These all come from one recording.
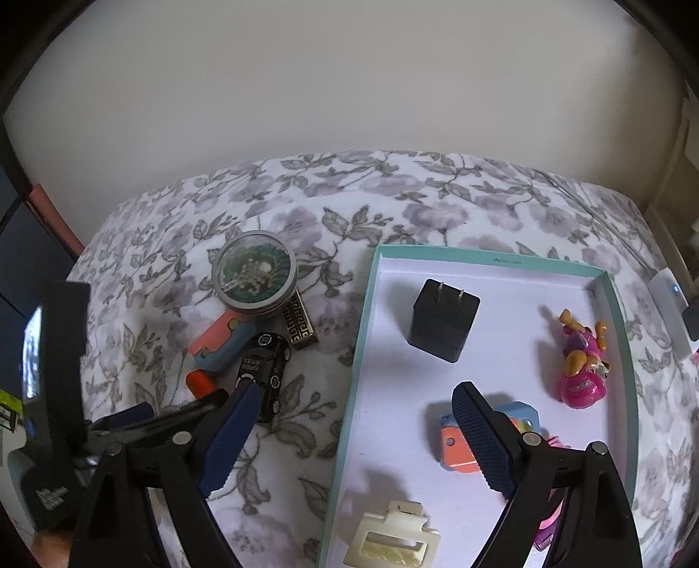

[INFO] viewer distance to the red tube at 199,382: 187 millimeters
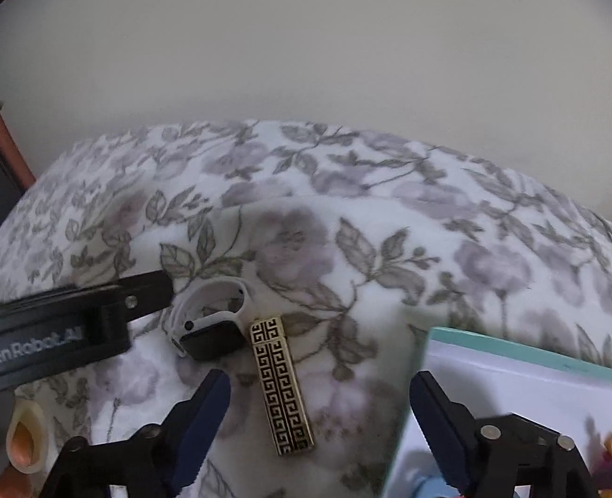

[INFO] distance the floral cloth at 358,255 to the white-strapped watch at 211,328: 112 millimeters
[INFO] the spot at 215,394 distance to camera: 89 millimeters
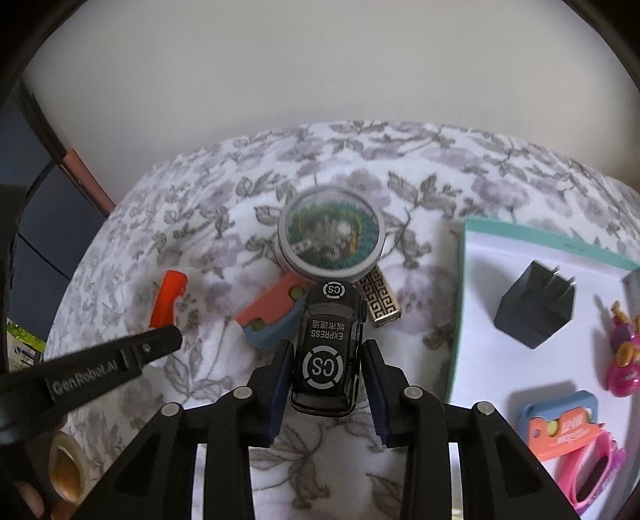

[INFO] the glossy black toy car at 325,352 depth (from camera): 104 millimeters
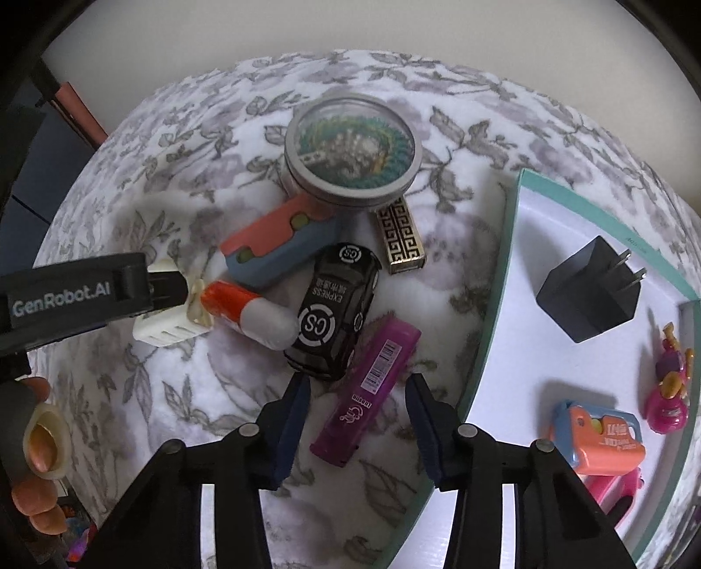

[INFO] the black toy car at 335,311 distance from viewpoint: 120 millimeters
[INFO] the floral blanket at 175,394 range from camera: 144 millimeters
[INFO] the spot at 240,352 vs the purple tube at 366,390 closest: the purple tube at 366,390
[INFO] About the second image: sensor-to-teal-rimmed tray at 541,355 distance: 118 millimeters
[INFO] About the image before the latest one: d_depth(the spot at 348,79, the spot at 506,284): 132 millimeters
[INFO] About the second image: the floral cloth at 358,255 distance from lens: 203 millimeters
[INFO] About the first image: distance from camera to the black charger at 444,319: 154 millimeters
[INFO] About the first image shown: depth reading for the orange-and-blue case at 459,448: 138 millimeters
